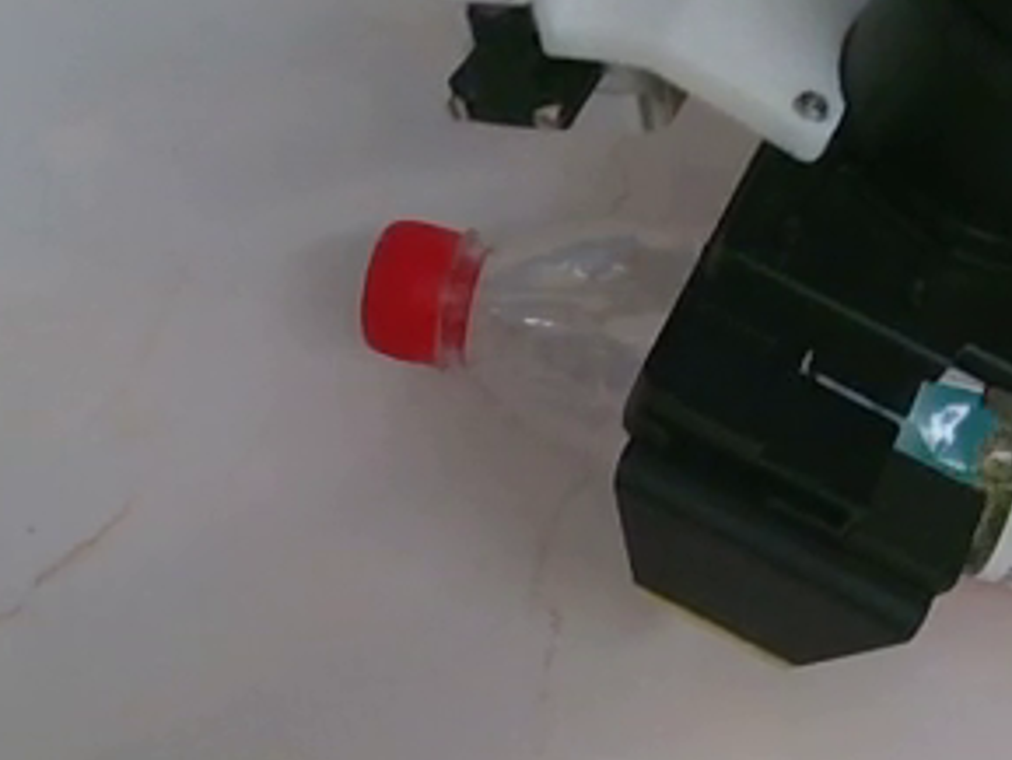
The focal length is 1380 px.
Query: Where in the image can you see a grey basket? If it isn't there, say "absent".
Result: absent
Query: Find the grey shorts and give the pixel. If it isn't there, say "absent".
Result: absent
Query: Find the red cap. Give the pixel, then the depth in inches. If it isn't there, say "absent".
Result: <418, 288>, 12 inches
